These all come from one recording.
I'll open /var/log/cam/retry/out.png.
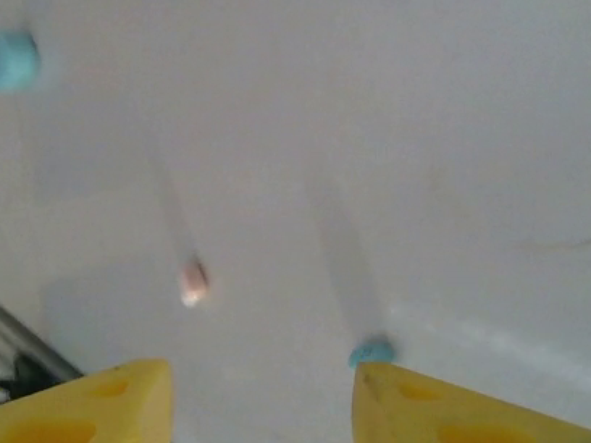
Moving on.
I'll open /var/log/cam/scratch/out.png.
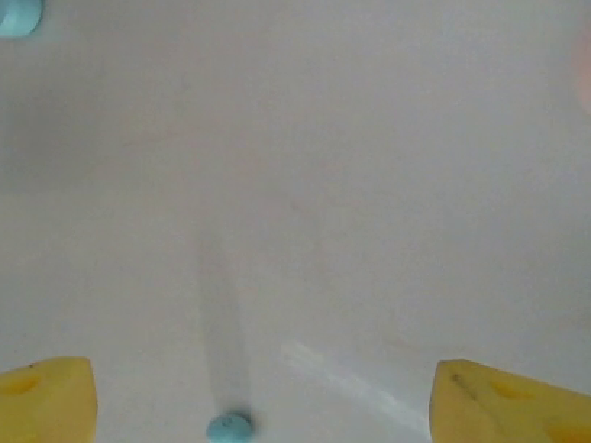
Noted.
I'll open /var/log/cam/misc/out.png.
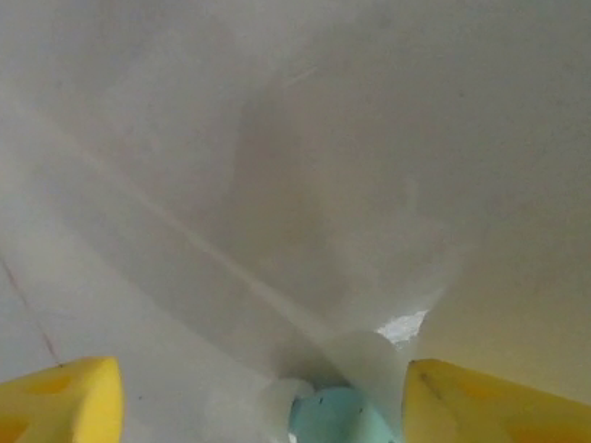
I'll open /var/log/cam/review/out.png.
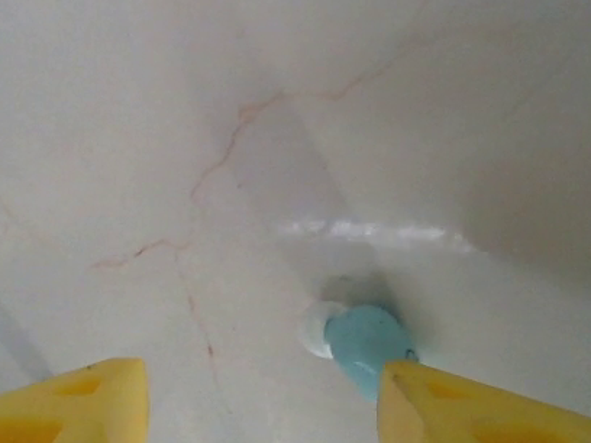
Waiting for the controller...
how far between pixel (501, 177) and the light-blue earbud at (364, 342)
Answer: Around 4.4cm.
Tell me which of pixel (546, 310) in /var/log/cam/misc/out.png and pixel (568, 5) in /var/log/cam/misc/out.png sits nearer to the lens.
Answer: The nearer one is pixel (568, 5) in /var/log/cam/misc/out.png.
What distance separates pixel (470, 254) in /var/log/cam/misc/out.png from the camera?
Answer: 8.4cm from the camera.
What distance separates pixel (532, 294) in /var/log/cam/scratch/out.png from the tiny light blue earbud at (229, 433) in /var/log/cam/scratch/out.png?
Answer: Just about 14.1cm.
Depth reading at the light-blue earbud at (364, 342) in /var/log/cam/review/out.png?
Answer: Estimated at 11.9cm.
